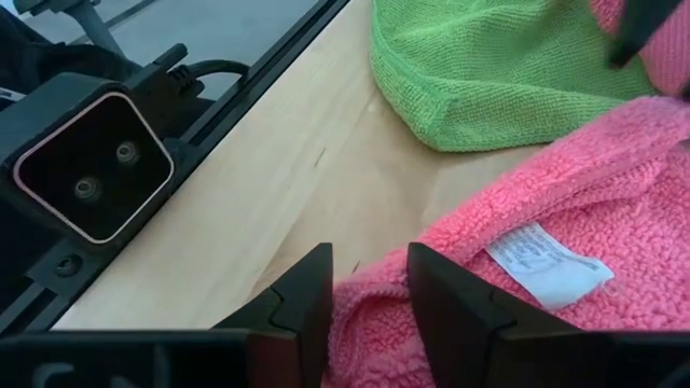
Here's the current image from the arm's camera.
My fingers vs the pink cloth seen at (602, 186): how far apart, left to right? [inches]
3.0 in right
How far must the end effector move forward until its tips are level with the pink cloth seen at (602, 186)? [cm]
roughly 1.3 cm
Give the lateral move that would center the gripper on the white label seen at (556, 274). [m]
0.053 m right
